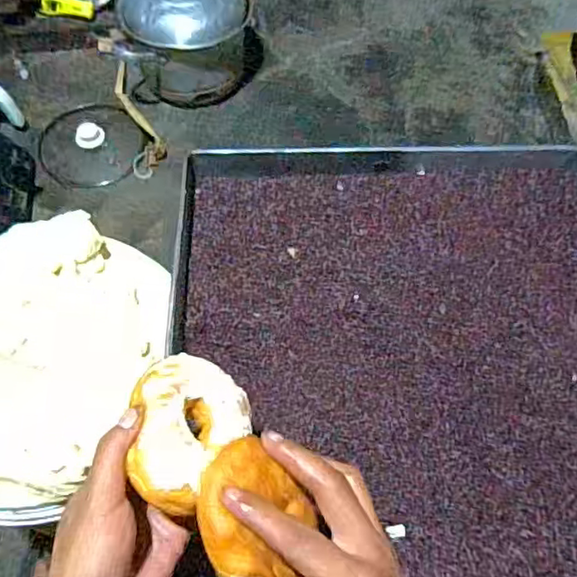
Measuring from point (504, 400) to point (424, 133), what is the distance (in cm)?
81.8

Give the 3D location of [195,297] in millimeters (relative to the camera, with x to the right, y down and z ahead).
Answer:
(-95, 10, 584)

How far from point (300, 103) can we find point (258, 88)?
0.109 metres

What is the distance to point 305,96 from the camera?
4.230 ft

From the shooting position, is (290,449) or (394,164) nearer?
(290,449)

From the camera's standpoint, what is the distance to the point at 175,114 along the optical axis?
1.235 m

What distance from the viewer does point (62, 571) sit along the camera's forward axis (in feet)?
0.995

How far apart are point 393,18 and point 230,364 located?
1.187 m

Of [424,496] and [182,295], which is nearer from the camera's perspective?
[424,496]

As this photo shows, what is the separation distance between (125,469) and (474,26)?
145.3 centimetres

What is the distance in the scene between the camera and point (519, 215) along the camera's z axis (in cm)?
65.9

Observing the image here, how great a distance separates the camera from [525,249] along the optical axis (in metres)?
0.637

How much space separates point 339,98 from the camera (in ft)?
4.198

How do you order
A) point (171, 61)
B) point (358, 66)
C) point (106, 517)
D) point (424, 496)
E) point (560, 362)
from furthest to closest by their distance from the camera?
1. point (358, 66)
2. point (171, 61)
3. point (560, 362)
4. point (424, 496)
5. point (106, 517)

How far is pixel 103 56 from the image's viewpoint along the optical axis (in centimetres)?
131.5

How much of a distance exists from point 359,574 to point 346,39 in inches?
51.23

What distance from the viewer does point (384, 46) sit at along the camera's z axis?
1362 mm

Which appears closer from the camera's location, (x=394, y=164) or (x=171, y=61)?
(x=394, y=164)

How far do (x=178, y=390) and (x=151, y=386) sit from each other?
0.70 inches

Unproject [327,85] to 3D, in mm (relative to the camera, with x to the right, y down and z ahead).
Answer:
(89, -458, 1300)

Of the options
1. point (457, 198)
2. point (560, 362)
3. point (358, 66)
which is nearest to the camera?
point (560, 362)

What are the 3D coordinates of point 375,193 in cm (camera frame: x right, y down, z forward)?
(10.0, -10.9, 65.4)

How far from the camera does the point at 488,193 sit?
2.175 ft
